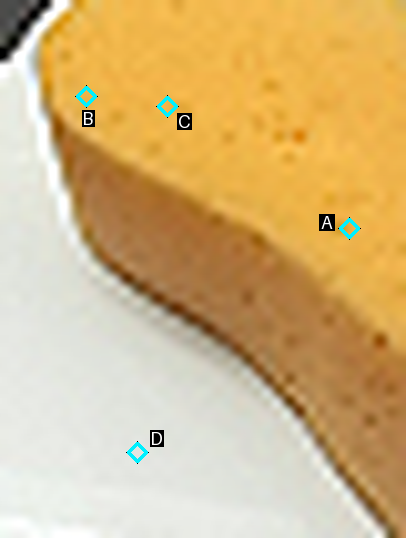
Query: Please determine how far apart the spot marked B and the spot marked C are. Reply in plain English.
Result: ~0.025 m
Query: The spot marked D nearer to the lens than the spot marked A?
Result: No
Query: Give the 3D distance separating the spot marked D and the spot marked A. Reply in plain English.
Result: ~0.093 m
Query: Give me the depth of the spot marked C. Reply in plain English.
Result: Roughly 0.258 m from the viewpoint.
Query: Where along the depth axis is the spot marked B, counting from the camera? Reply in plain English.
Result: Approximately 0.263 m.
